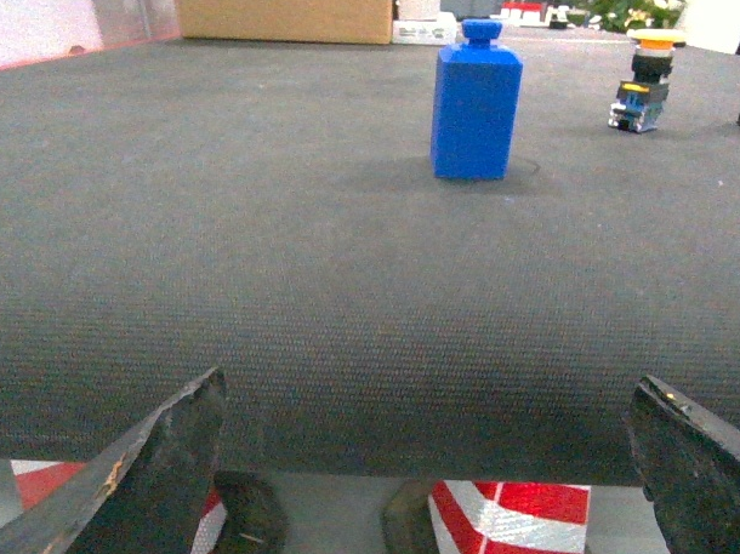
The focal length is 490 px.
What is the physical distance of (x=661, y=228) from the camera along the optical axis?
0.26 metres

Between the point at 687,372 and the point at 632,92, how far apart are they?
1.054ft

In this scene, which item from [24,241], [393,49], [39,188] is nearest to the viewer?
[24,241]

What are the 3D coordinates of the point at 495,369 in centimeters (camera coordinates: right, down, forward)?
(4.6, 3.4, 18.0)

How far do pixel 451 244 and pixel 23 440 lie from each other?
200 millimetres

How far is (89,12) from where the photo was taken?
91.2 cm

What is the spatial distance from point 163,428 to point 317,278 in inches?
5.39

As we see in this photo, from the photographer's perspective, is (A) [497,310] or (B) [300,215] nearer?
(A) [497,310]

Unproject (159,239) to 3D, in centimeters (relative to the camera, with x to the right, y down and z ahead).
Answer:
(-10.2, -1.8, 24.1)

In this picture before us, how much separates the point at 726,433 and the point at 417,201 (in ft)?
0.72

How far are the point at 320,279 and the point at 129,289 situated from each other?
80 mm

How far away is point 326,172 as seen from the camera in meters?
0.33

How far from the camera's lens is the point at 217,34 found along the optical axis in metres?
1.07

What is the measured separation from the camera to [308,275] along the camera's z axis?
216 mm

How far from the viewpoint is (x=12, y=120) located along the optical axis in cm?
43.7

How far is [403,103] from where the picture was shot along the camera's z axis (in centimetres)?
51.2

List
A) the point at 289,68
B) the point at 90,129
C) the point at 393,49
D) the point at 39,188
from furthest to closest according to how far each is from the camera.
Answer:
the point at 393,49 > the point at 289,68 > the point at 90,129 > the point at 39,188

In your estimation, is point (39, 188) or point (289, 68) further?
point (289, 68)

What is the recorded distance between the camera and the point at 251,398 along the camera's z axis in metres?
0.18

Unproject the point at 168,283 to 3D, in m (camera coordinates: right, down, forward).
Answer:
(-0.086, 0.003, 0.212)

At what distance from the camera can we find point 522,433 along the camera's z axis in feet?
0.60

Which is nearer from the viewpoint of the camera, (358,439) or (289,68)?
(358,439)
